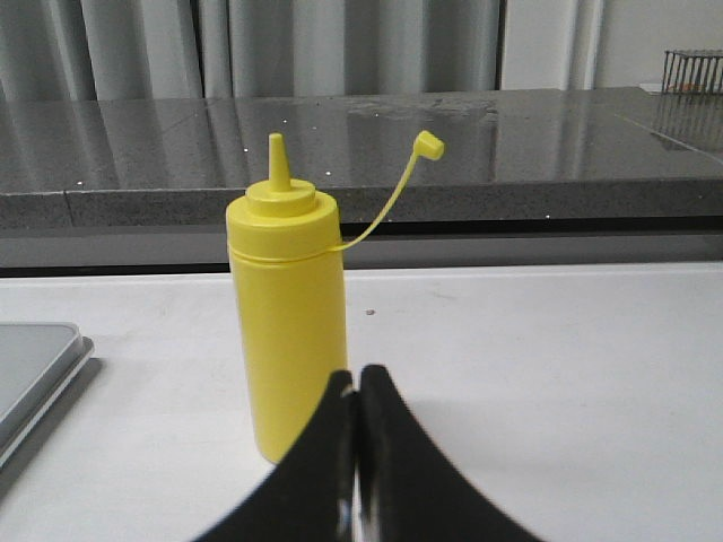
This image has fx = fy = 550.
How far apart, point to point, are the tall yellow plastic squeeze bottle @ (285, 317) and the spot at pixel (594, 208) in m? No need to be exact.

Approximately 0.39 m

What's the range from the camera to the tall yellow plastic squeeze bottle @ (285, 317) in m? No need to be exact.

Approximately 0.30 m

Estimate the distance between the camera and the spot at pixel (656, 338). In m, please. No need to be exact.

Approximately 0.47 m

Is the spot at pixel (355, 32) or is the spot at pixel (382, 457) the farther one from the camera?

The spot at pixel (355, 32)

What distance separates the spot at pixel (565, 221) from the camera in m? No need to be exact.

Approximately 0.59 m

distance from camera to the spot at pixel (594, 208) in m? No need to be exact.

Approximately 0.57 m

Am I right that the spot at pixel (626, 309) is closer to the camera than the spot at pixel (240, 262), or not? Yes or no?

No

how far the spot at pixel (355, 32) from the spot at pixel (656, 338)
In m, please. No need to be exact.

Approximately 0.86 m

